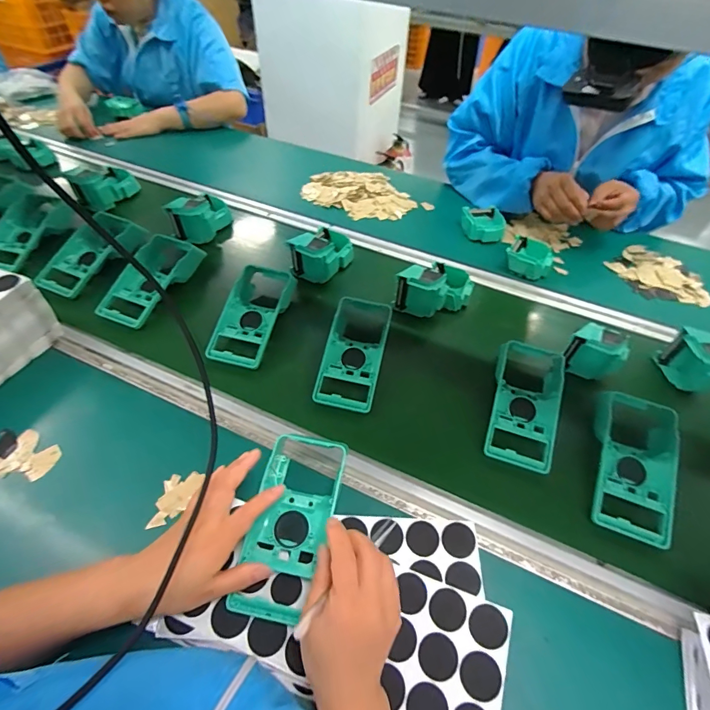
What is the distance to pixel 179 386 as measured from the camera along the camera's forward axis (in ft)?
1.79

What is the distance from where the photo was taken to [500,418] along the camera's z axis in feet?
1.73

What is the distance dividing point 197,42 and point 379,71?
2.703ft

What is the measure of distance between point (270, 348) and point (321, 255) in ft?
0.60

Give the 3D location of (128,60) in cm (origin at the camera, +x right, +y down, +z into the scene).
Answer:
(-65.7, -85.3, 115.3)

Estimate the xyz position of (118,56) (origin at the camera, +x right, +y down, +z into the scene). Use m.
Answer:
(-0.710, -0.899, 1.197)

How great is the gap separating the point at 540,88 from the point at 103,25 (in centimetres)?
119.2

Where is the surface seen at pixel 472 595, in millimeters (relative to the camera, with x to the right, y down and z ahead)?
(114, 232, 385)

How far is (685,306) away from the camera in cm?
72.6

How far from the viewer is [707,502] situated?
50.0 cm

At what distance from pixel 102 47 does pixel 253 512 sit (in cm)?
144.4

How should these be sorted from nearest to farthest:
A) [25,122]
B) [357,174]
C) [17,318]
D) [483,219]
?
1. [17,318]
2. [483,219]
3. [357,174]
4. [25,122]

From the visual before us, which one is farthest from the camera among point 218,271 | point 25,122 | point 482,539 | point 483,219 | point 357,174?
point 25,122

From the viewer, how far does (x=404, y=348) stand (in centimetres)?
64.1

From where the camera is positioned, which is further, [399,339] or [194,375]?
[399,339]

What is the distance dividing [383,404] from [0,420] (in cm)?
49.2

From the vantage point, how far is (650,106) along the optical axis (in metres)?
0.73

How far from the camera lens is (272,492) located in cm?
39.5

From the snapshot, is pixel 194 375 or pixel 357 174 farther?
pixel 357 174

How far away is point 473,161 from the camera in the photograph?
88.7 centimetres

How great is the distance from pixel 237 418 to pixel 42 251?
0.52 meters

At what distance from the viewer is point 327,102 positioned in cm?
174.8

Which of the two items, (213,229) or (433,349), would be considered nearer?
(433,349)
